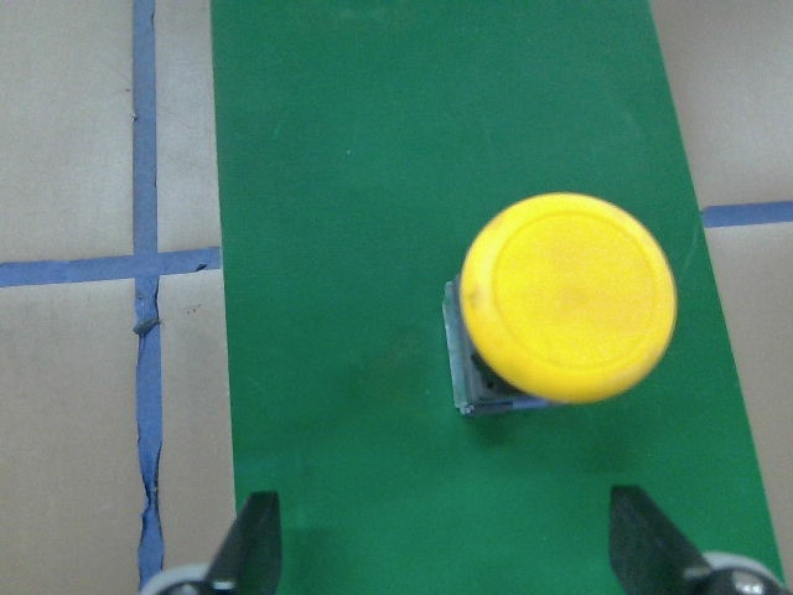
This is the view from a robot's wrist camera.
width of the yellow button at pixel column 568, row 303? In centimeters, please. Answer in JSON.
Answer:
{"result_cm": 4.7}
